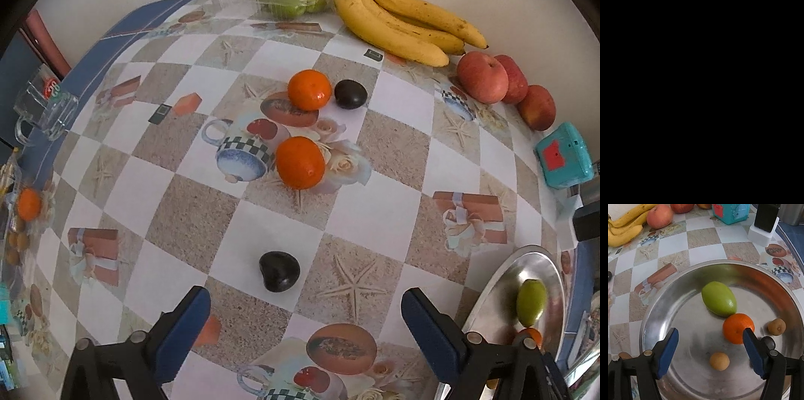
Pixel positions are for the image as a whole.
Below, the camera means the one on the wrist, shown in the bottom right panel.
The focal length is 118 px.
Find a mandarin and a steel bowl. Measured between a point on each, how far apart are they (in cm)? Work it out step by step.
Mandarin: at (738, 327), depth ≈ 13.0 cm
Steel bowl: at (783, 290), depth ≈ 14.5 cm
Offset across the image ≈ 8.6 cm
Depth offset = 14.5 − 13.0 = 1.5 cm
Distance = √(offset across the image² + depth offset²) = √(8.6² + 1.5²) = 8.7 cm
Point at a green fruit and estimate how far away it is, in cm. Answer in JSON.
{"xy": [719, 300], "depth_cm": 14.6}
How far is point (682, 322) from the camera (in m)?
0.170
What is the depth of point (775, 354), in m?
0.067
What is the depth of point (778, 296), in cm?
15.4
